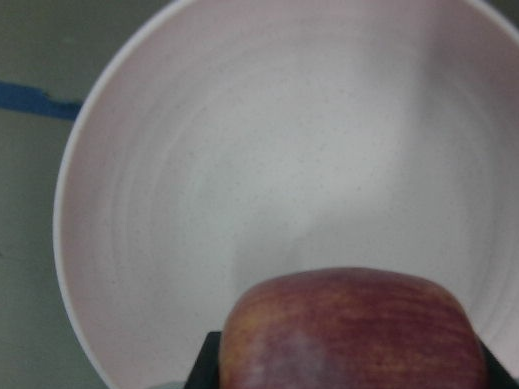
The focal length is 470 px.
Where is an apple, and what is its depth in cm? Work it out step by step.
Pixel: (352, 370)
Edges: (219, 373), (486, 373)
Apparent size = 486 − 219 = 267 px
Physical size ≈ 6.8 cm
Depth = focal length × physical size ÷ apparent size = 470 × 6.8 ÷ 267 = 12.0 cm
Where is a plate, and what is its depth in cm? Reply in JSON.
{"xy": [259, 140], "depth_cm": 18.4}
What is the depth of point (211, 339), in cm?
13.7
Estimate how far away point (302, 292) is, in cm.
12.9
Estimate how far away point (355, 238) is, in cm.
19.7
